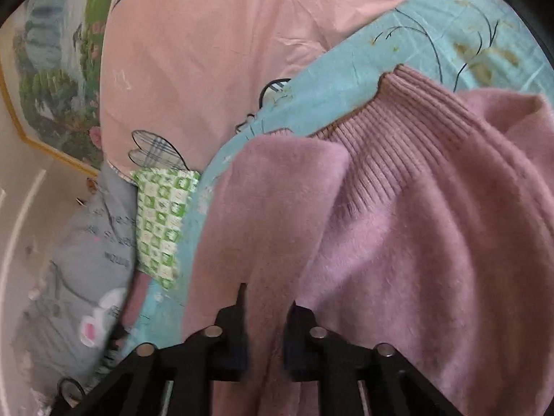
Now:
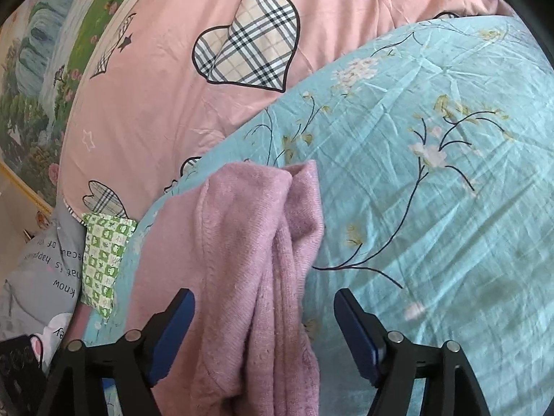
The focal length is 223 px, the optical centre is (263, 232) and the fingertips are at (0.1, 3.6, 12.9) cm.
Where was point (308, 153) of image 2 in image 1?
[523, 80]
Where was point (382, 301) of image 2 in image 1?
out of view
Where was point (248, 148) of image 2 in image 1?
[389, 55]
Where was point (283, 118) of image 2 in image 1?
[438, 21]
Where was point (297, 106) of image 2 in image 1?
[454, 9]
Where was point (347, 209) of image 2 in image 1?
out of view
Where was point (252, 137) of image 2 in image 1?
[389, 41]
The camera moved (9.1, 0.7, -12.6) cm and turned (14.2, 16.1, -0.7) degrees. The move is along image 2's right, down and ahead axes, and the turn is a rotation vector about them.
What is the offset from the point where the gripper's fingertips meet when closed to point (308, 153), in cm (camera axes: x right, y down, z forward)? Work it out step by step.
Same point in image 1: (523, 80)
Lens distortion: too large to triangulate
Estimated depth ≈ 21.6 cm
Right of the camera ≈ 4.6 cm
Down from the camera ≈ -8.1 cm
From the fingertips = (right, down, depth) − fingertips = (4.6, -8.1, 21.6) − (0.1, 3.6, 12.9) = (4.5, -11.7, 8.7) cm
Between the fingers? no
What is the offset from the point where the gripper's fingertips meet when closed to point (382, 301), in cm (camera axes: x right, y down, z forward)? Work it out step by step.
Same point in image 1: out of view, so can't triangulate
Estimated depth ≈ 11.2 cm
Right of the camera ≈ 6.9 cm
Down from the camera ≈ 4.0 cm
From the fingertips = (right, down, depth) − fingertips = (6.9, 4.0, 11.2) − (0.1, 3.6, 12.9) = (6.8, 0.4, -1.7) cm
Between the fingers? no
